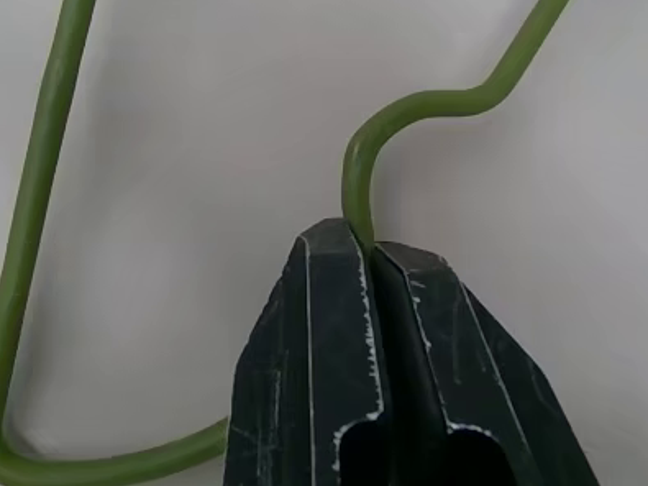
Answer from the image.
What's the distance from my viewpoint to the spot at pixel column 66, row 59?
It's roughly 102mm from the lens.
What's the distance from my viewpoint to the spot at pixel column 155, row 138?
It's roughly 106mm from the lens.
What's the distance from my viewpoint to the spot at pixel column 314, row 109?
It's roughly 114mm from the lens.
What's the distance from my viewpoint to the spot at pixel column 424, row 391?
It's roughly 64mm from the lens.
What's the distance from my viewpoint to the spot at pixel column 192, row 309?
It's roughly 105mm from the lens.
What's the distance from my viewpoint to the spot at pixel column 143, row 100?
It's roughly 106mm from the lens.
